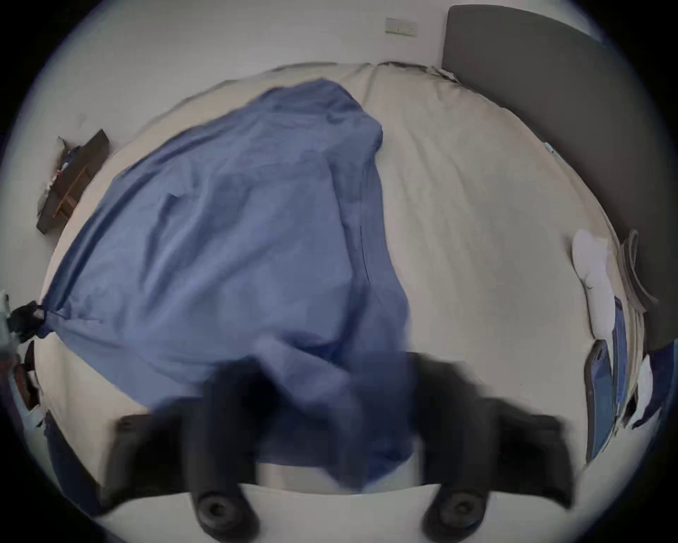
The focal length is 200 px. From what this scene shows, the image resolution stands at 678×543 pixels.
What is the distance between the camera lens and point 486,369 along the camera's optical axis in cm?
10.5

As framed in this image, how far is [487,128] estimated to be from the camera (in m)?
0.261

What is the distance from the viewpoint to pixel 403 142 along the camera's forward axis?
206mm

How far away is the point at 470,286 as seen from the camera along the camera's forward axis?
12.8 cm

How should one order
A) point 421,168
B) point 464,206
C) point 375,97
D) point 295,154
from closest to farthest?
point 464,206 → point 421,168 → point 295,154 → point 375,97

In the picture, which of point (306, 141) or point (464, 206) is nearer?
point (464, 206)

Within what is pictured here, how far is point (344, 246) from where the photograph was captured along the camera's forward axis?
0.632 ft

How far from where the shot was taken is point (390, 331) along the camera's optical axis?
154 millimetres

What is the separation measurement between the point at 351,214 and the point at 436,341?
15.1 cm

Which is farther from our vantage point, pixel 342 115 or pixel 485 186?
pixel 342 115

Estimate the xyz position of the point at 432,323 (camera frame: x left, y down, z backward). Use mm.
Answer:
(-61, 34, -121)

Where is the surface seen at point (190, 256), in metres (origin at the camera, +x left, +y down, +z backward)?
(0.179, -0.018, -0.200)

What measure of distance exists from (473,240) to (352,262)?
0.364 feet

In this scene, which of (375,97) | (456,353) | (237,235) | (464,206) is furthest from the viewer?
(375,97)

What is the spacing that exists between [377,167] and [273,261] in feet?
0.467

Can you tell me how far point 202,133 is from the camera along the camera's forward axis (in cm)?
32.7

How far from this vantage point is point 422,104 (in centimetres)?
28.8

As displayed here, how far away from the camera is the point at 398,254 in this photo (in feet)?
0.466

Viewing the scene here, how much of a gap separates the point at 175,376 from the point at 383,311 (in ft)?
0.747

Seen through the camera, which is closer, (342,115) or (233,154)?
(233,154)

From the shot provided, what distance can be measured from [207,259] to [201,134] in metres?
0.381

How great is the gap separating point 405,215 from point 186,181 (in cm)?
34.7

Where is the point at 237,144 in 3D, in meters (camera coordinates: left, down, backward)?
(0.185, -0.231, -0.286)
